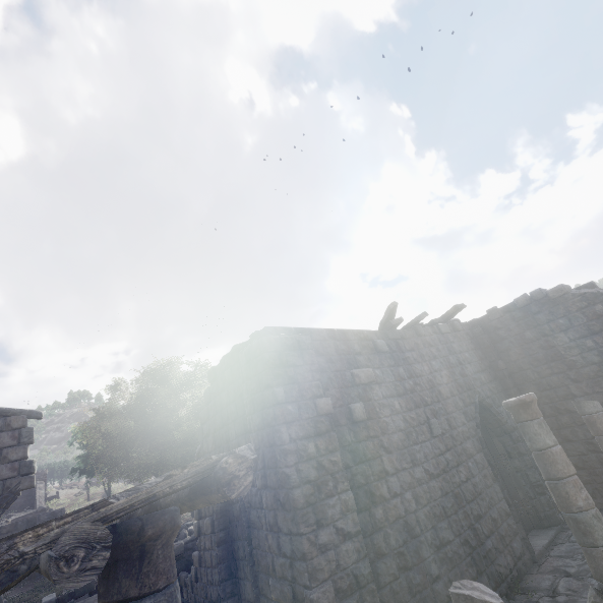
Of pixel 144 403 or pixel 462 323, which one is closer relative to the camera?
pixel 462 323

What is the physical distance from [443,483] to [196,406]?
15305 mm

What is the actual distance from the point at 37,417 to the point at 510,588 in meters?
13.4

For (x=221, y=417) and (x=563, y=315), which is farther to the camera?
(x=563, y=315)

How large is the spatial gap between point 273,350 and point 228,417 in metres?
3.16

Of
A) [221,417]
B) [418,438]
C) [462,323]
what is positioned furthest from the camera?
[462,323]

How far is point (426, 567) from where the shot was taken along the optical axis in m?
6.66

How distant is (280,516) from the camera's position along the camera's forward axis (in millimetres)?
5819

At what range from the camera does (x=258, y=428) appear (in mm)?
6630

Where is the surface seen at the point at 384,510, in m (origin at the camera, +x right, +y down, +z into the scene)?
(1.75, 4.45, 6.77)

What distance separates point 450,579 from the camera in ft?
22.4

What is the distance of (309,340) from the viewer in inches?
293

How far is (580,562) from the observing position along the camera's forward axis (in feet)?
25.6

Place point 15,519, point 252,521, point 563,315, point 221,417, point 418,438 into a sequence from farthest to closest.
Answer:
point 15,519
point 563,315
point 221,417
point 418,438
point 252,521

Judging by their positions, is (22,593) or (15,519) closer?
(22,593)

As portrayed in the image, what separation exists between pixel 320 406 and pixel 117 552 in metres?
4.92

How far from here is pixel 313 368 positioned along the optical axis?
7120 mm

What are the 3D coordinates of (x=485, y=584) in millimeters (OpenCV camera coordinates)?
(4151, 6431, 7267)

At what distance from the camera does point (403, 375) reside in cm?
942

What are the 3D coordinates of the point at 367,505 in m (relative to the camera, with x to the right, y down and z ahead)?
(1.35, 4.25, 6.62)

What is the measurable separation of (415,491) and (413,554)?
1220 mm

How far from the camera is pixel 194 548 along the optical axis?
12.2 m

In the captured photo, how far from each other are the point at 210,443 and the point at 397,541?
18.1 ft
